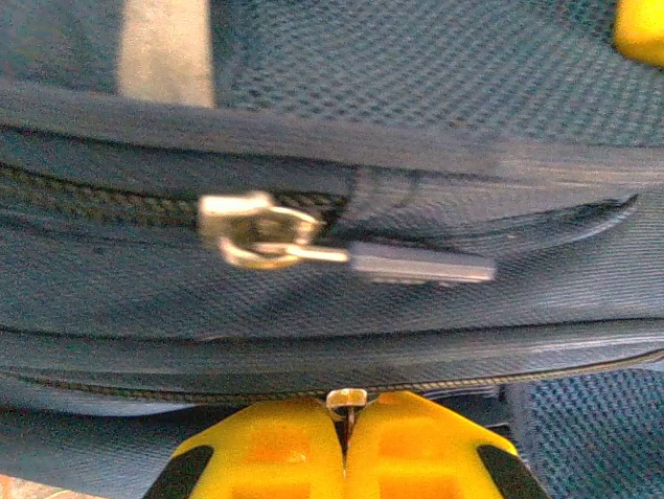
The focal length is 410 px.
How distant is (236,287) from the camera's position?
0.072 metres

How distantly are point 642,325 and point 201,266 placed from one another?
92 millimetres

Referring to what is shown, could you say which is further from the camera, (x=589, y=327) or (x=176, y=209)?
(x=589, y=327)

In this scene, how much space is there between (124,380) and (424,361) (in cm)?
5.8

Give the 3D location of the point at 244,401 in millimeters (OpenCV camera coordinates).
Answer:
(-17, 29, 79)

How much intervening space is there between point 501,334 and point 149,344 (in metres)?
0.068

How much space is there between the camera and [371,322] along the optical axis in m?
0.079

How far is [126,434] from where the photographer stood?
90 mm

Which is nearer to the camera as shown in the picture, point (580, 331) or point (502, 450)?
point (502, 450)

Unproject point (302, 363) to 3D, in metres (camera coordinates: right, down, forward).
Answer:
(-0.005, 0.021, 0.077)

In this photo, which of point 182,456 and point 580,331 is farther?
point 580,331

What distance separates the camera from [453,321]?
0.265 ft

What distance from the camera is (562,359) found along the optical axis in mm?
87

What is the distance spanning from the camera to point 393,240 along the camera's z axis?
2.77 inches

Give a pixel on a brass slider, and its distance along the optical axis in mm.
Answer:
[258, 236], 65 mm

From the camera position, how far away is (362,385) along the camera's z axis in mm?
79

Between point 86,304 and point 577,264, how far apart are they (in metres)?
0.090

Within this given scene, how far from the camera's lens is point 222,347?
0.076m
